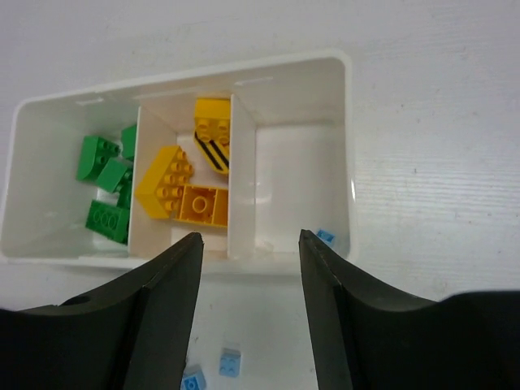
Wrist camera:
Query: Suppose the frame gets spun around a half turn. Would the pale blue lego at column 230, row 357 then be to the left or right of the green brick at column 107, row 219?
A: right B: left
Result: B: left
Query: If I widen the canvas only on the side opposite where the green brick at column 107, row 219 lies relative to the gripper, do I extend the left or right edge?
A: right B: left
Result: A: right
